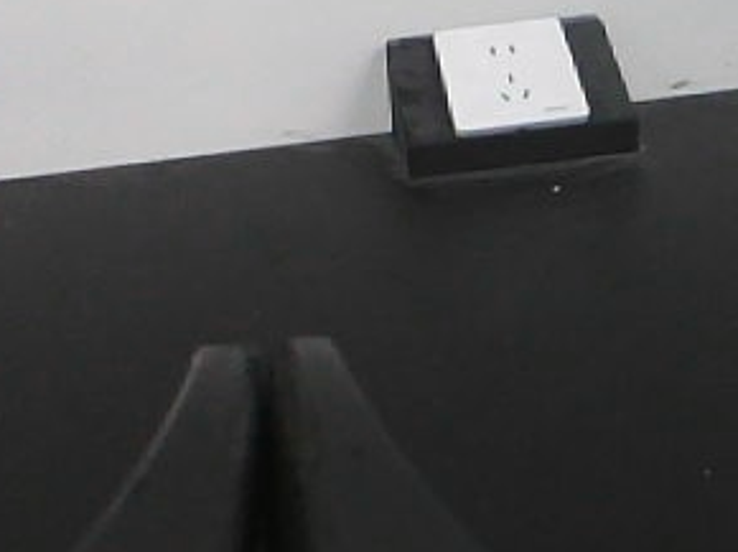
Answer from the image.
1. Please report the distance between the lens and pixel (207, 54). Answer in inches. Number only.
33.3
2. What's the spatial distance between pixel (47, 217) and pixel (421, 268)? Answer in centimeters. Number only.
25.9
